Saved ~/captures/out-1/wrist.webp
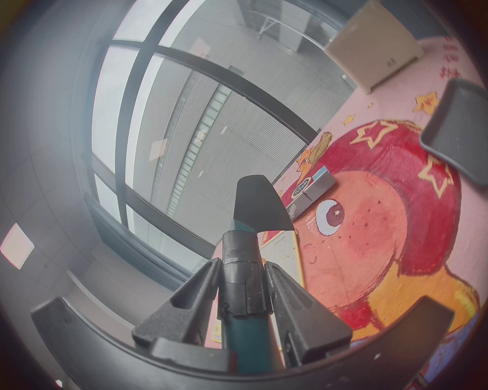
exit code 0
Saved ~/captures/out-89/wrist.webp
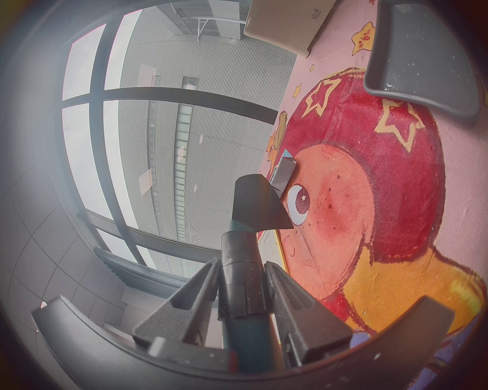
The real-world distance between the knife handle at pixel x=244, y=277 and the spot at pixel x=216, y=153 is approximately 0.831 metres.
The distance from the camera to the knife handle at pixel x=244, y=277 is 0.068 metres.
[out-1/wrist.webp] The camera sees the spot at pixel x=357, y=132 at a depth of 0.201 metres.
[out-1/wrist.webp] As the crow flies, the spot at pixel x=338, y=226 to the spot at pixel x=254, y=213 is 0.121 metres.
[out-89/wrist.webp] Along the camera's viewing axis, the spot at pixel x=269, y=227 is 0.119 metres out.
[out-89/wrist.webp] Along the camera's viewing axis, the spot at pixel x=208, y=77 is 0.534 metres out.
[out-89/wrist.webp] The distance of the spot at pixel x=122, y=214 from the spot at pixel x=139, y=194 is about 0.475 metres.
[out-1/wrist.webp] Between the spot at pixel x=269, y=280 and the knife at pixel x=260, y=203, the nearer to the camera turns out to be the spot at pixel x=269, y=280.
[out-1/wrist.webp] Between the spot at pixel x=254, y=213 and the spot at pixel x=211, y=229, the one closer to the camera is the spot at pixel x=254, y=213.
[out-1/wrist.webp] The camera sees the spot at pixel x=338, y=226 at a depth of 0.151 metres.
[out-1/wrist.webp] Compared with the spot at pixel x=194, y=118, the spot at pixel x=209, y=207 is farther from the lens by 0.368 metres.
